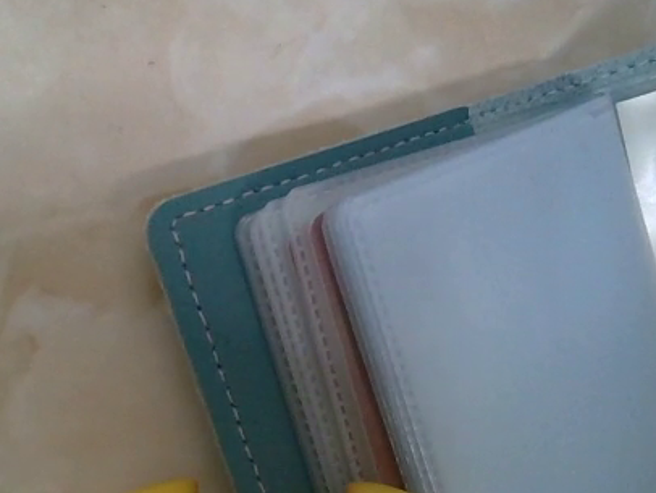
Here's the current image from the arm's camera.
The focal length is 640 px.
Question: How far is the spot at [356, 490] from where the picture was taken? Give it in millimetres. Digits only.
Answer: 86

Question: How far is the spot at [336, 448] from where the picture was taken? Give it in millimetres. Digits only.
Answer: 92

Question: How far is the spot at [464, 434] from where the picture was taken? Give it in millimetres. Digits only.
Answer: 98

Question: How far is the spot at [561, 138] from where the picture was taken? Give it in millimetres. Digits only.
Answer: 106

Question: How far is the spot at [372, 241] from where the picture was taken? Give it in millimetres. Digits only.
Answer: 90

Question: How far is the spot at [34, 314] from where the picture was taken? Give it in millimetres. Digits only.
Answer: 84

